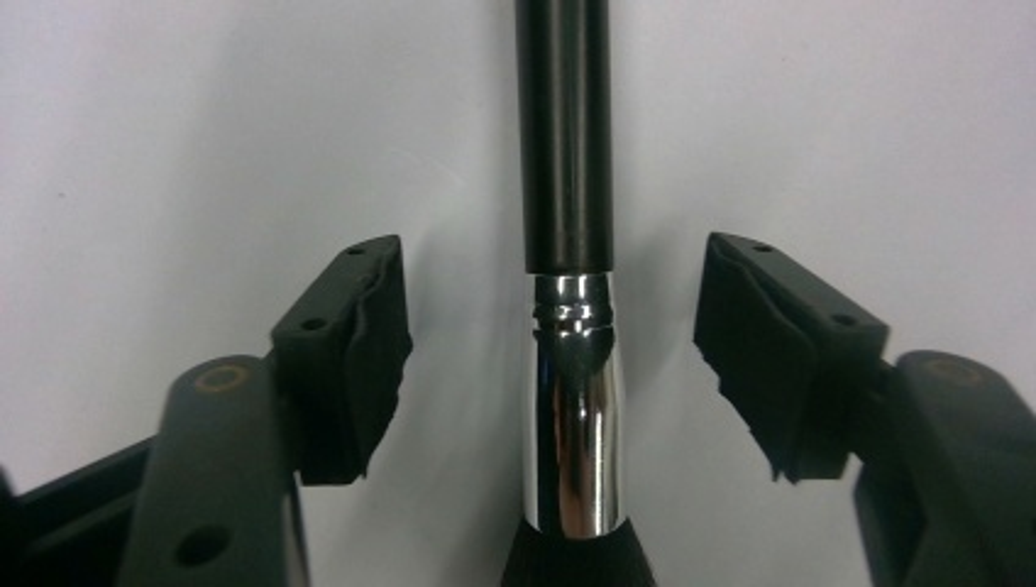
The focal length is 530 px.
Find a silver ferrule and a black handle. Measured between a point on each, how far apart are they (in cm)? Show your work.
Silver ferrule: at (572, 385), depth ≈ 9.7 cm
Black handle: at (563, 25), depth ≈ 8.8 cm
Gap in the image plane ≈ 6.1 cm
Depth gap = 9.7 - 8.8 = 0.9 cm
Total distance = sqrt(gap in the image plane^2 + depth gap^2) = sqrt(6.1^2 + 0.9^2) = 6.2 cm
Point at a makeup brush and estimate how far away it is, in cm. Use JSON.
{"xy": [577, 549], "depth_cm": 10.0}
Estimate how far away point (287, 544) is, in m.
0.047
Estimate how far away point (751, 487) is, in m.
0.120
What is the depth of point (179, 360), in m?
0.109
